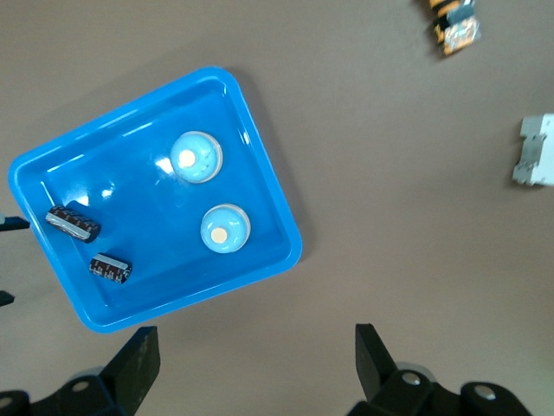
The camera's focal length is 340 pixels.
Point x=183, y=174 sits 16 inches from the camera.
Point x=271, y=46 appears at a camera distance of 16 inches.
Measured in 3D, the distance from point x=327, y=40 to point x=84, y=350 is 22 inches.
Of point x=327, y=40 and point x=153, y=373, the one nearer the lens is point x=153, y=373.
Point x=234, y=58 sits 16 inches from the camera.
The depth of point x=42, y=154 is 16 inches.
